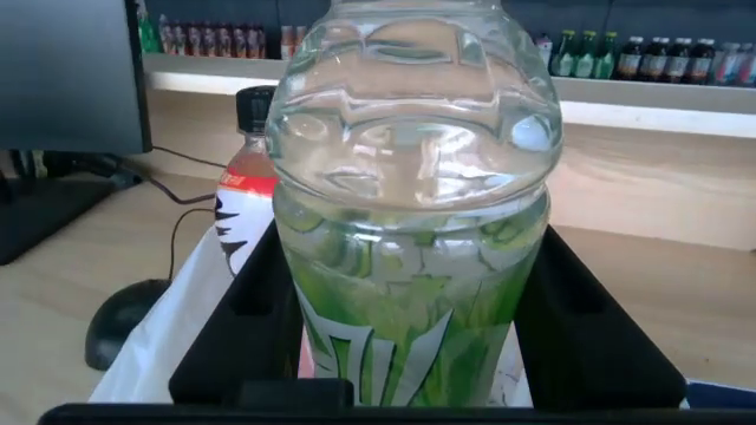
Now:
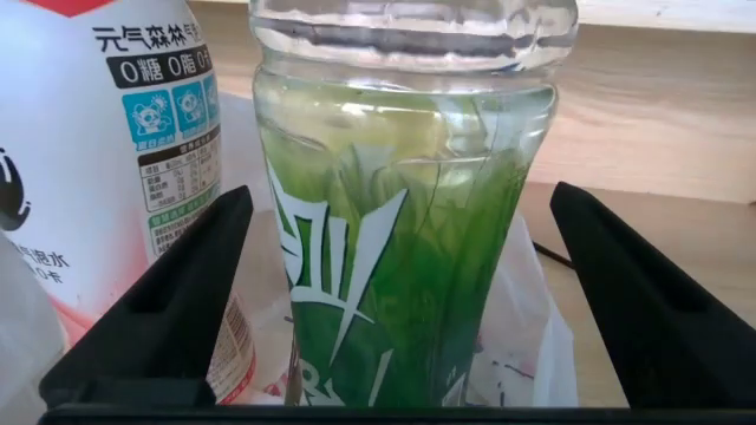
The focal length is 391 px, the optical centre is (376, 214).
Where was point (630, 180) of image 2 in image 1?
[638, 226]
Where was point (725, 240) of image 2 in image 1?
[714, 284]
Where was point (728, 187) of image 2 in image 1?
[729, 236]
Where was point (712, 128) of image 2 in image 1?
[710, 186]
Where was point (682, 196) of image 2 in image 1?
[686, 242]
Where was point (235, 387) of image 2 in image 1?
hidden
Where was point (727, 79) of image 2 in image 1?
[719, 148]
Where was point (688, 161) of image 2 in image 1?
[690, 212]
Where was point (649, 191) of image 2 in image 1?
[656, 237]
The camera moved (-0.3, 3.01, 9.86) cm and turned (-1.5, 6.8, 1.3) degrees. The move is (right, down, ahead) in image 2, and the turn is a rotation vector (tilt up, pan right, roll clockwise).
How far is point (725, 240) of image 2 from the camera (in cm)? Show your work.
Match in image 1: (714, 284)
Lens distortion: small
With the camera's turn undone = (714, 284) rotated by (1.5, -6.8, -1.3) degrees = (640, 261)
Disparity in x = 640 - 725 = -85 px
Pixels from centre = 640 - 376 = 264 px
Depth = (focal length · move right - pixels from centre · move ahead) / disparity = (391 · (-0.3) - 264 · 9.86) / (-85) = (-117.3 - 2603.04) / (-85) = -2720.34 / (-85) = 32.0 cm
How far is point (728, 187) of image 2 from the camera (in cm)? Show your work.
Match in image 1: (729, 236)
Lens distortion: small
With the camera's turn undone = (729, 236) rotated by (1.5, -6.8, -1.3) degrees = (653, 217)
Disparity in x = 653 - 728 = -75 px
Pixels from centre = 653 - 376 = 277 px
Depth = (focal length · move right - pixels from centre · move ahead) / disparity = (391 · (-0.3) - 277 · 9.86) / (-75) = (-117.3 - 2731.22) / (-75) = -2848.52 / (-75) = 38.0 cm
